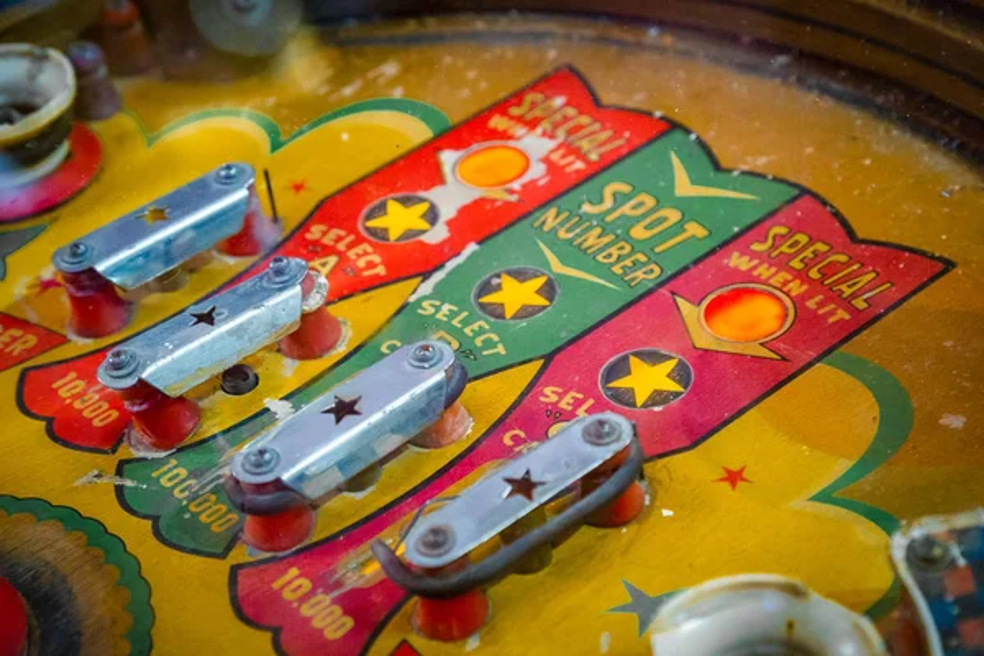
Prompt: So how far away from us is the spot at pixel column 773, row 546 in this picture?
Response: 17.7 inches.

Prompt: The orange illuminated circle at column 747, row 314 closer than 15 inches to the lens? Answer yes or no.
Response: No.

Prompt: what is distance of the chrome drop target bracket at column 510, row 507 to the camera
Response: It's about 17.3 inches away.

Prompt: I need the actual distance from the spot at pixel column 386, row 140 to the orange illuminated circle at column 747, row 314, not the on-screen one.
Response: They're about 5.4 inches apart.

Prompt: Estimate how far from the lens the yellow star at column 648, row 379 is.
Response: Close to 19.3 inches.

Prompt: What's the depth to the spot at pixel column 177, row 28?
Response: 24.4 inches.

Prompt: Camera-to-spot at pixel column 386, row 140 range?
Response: It's 22.7 inches away.

